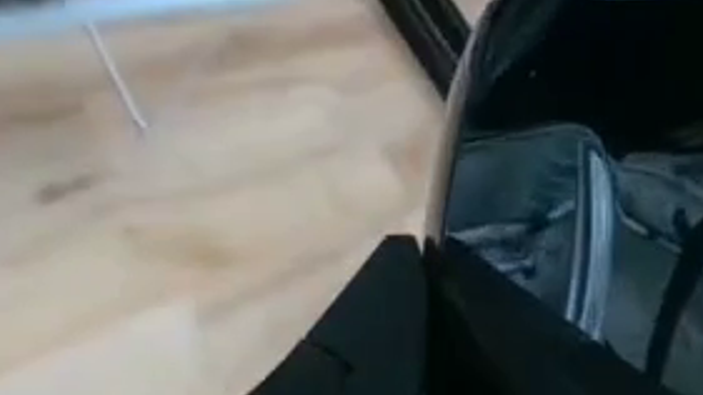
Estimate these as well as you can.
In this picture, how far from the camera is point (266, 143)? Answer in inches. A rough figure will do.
About 22 in
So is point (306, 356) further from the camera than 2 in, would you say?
Yes
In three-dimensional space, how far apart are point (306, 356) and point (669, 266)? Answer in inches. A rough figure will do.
About 3 in
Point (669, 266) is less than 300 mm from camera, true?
Yes
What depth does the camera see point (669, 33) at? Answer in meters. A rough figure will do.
About 0.14 m
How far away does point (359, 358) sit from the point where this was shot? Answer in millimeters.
About 71 mm
